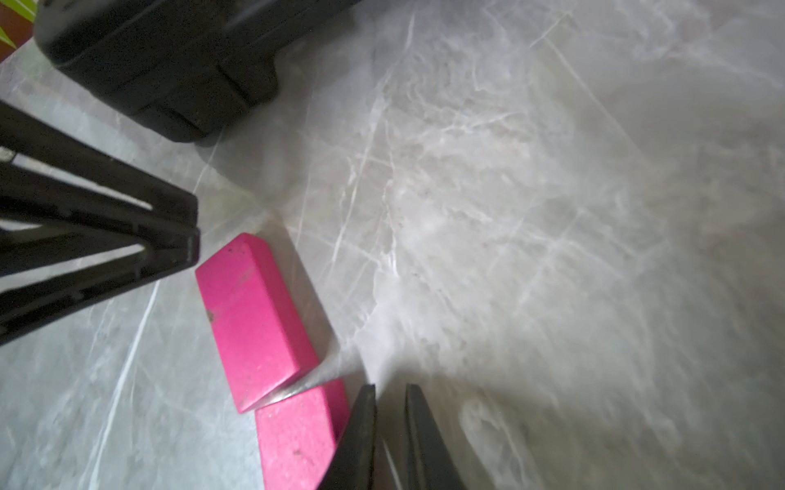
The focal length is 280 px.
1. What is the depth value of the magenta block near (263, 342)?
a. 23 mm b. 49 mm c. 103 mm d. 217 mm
c
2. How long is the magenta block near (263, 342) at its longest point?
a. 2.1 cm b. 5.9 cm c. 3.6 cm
b
